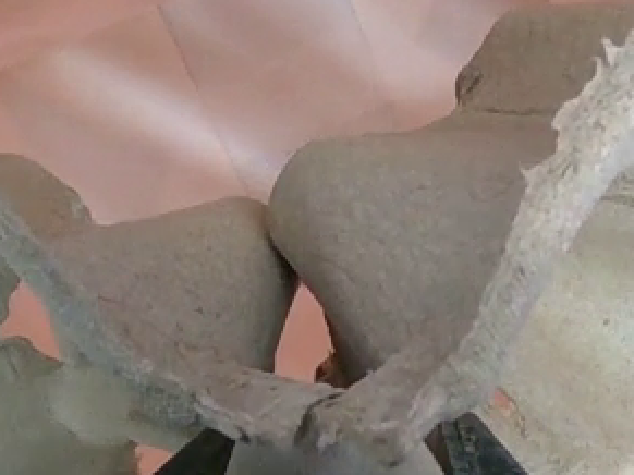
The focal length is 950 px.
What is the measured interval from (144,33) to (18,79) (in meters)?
0.05

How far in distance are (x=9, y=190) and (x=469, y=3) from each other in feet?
0.88

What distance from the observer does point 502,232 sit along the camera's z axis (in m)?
0.11

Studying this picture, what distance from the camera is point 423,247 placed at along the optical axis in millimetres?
114

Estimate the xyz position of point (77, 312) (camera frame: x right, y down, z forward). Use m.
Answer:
(-0.025, 0.008, 0.103)

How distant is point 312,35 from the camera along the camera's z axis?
0.36 meters

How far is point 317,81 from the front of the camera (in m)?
0.36

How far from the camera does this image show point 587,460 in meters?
0.15

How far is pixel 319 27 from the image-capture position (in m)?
0.36

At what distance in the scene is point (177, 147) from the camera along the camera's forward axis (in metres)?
0.37

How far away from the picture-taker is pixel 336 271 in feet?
0.39

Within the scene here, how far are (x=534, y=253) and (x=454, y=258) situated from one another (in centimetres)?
1.6

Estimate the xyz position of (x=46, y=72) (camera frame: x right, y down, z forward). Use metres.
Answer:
(-0.102, -0.061, 0.374)

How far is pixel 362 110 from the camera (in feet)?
1.19

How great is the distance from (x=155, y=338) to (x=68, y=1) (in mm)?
288

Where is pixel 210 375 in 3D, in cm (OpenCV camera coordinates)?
(-1.2, 1.6, 10.6)
